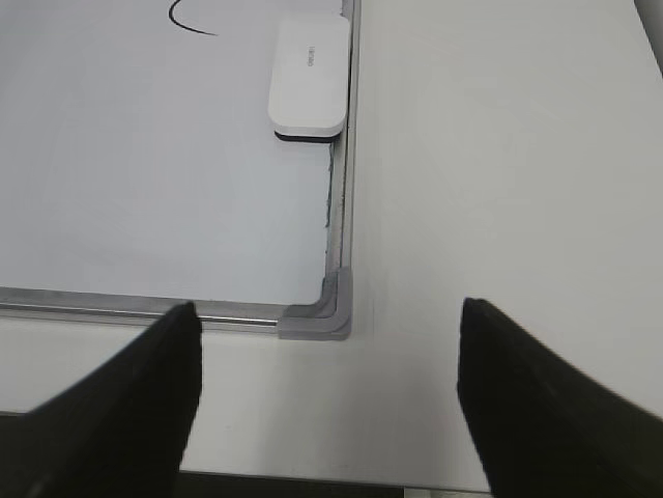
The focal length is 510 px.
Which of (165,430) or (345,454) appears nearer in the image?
(165,430)

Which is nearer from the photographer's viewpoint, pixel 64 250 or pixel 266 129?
pixel 64 250

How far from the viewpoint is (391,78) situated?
463 millimetres

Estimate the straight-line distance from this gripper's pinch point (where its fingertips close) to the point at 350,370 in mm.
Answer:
214

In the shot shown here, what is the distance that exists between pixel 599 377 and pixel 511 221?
121 mm

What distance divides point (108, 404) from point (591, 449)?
0.223 feet

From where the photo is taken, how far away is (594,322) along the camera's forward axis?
1.133 feet

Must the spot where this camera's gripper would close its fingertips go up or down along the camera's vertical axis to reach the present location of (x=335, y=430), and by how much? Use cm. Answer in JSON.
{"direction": "down", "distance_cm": 9.4}

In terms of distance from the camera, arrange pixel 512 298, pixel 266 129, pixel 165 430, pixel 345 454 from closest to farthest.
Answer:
pixel 165 430 < pixel 345 454 < pixel 512 298 < pixel 266 129

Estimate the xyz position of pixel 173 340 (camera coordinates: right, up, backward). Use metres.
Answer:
(-0.031, -0.022, -0.100)

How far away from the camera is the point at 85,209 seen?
377 millimetres

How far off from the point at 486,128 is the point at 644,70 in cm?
17.4

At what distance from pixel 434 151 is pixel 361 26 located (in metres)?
0.17

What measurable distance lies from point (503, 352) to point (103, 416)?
0.07 m

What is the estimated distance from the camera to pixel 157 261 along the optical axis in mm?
355

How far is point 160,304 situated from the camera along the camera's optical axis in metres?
0.34

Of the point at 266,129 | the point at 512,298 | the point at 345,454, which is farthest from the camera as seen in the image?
the point at 266,129

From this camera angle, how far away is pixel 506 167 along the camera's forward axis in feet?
1.35

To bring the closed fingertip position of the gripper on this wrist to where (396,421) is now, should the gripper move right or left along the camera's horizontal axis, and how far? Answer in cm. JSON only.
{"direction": "right", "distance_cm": 3.9}

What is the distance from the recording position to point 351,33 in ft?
1.59

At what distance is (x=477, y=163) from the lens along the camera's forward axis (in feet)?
1.36

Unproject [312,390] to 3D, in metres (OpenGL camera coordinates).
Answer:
(-0.013, -0.100, -0.318)

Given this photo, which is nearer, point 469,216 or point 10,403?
point 10,403

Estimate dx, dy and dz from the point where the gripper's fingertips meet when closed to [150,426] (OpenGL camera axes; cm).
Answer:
(-3.1, -0.9, 3.0)

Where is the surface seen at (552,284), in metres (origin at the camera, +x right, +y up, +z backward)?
(0.154, -0.039, -0.359)

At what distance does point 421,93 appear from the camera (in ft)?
1.49

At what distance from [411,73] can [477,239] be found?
0.18m
